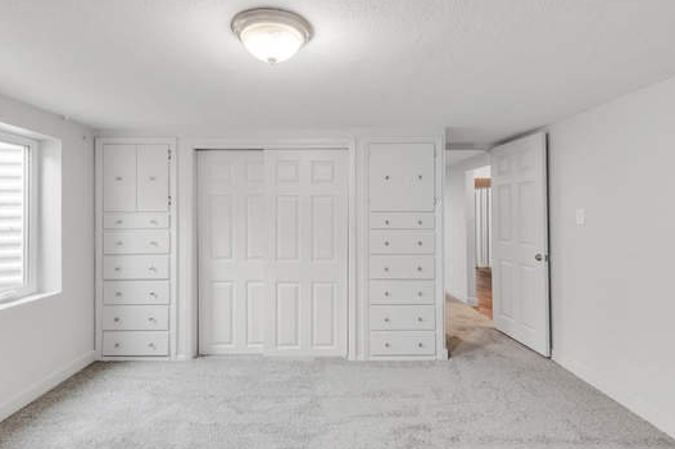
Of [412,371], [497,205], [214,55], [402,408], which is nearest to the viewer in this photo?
[214,55]

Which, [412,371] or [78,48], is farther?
[412,371]

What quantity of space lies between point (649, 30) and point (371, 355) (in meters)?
2.91

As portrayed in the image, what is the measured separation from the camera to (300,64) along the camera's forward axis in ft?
6.26

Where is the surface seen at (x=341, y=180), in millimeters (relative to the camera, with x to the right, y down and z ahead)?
(43, -422, 3375)

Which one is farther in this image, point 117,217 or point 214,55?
point 117,217

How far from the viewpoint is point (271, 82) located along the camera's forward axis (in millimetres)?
2164

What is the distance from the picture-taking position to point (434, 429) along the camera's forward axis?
7.21 feet

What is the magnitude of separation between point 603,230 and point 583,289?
52 cm

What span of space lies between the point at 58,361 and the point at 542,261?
13.7ft

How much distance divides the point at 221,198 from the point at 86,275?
1356 millimetres

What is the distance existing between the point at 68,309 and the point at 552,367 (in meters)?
4.13

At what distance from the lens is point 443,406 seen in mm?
2464

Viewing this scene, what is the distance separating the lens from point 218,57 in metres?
1.80

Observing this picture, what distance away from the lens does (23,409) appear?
8.07 feet

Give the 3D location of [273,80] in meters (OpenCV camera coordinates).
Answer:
(-0.38, -0.86, 2.12)

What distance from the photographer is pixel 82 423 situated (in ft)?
7.48

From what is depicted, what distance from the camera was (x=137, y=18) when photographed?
57.2 inches

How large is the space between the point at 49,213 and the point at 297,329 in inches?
89.9

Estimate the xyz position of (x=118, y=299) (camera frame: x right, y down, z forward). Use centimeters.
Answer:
(-203, 70, 332)

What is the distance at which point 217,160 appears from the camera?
11.3 feet

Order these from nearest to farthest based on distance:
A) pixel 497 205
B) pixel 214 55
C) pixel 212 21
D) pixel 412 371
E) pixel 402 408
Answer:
pixel 212 21, pixel 214 55, pixel 402 408, pixel 412 371, pixel 497 205

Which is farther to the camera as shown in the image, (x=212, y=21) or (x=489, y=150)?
(x=489, y=150)
